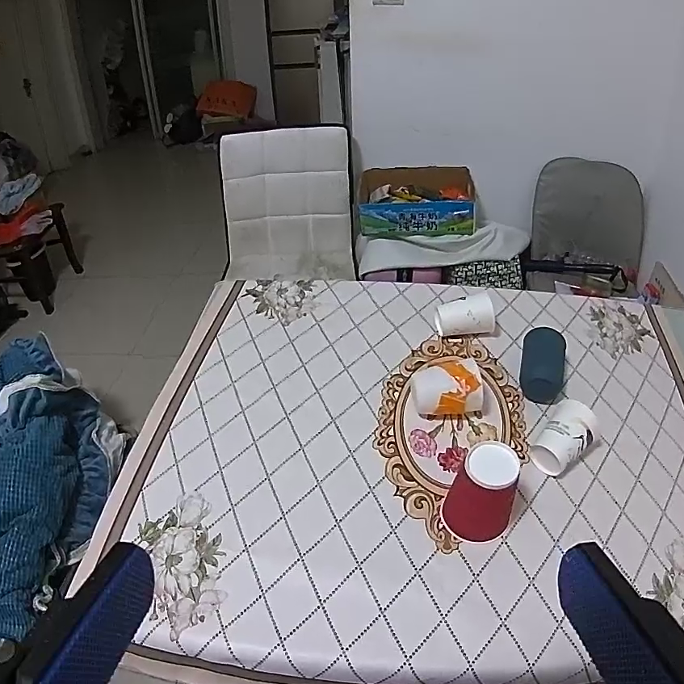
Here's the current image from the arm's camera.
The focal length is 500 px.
Q: Reading the photo right to left like a line of Arabic text, do you come to the plain white cup at 567,432 before or after the photo's centre?
1: after
2: before
A: 2: before
Q: Suppose the planner flips the frame vertically. Which side, right or left, holds the plain white cup at 567,432?
1: left
2: right
A: 2: right
